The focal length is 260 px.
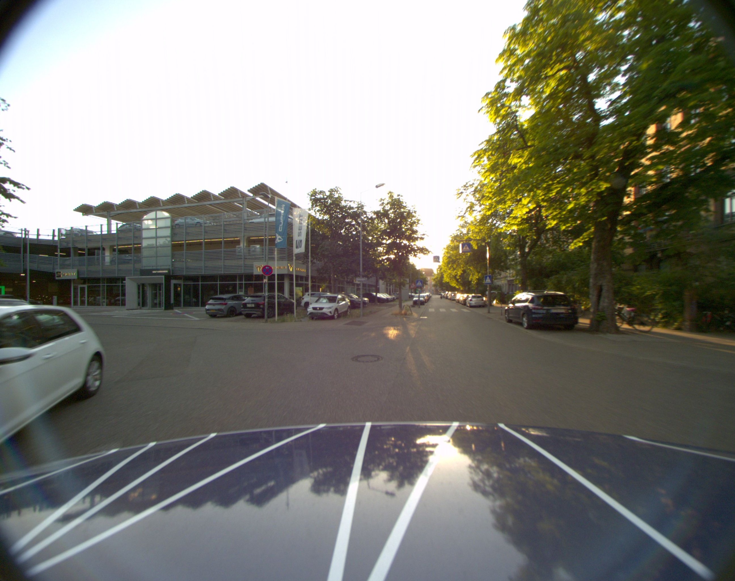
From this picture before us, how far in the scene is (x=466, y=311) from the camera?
24987 mm

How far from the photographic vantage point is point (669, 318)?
1055 centimetres

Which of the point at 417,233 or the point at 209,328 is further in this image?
the point at 417,233

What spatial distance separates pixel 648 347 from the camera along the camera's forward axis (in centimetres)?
787

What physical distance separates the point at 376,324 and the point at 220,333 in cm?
753

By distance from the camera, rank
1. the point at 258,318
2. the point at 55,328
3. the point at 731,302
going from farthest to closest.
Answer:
the point at 258,318 → the point at 731,302 → the point at 55,328

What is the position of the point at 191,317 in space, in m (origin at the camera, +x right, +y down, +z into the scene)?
(-12.59, 1.72, 18.36)

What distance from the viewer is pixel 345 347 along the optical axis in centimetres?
809

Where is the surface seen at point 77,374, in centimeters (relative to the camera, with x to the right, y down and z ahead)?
(-404, 112, 358)

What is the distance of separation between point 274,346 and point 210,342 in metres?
2.66

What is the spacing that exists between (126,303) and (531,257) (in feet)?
133

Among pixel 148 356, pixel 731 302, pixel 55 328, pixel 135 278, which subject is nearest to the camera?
pixel 55 328

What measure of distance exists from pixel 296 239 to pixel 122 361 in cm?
1163

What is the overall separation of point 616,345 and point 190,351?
43.7 feet

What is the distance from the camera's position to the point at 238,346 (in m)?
8.33

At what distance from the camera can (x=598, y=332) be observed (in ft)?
33.3

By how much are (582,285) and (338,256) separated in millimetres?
15752

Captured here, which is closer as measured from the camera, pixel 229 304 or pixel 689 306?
pixel 689 306

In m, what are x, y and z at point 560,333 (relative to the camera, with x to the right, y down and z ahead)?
(8.07, 1.68, 10.86)

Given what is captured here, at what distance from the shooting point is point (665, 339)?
892cm

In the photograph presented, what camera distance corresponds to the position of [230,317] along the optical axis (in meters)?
17.1

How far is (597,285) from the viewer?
10.1m
